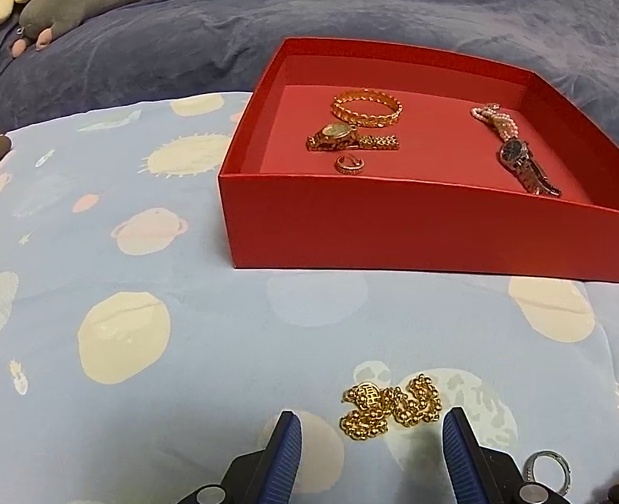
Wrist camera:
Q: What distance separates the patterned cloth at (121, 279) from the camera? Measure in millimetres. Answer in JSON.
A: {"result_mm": 170}
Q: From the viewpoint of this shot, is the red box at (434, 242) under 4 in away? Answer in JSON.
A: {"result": false}
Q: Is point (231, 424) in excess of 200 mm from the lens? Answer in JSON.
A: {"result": false}
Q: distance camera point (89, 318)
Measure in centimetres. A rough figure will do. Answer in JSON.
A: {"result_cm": 15}
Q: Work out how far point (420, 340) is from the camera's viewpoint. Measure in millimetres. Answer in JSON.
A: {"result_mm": 147}
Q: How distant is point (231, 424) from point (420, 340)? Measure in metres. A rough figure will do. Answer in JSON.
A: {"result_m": 0.08}
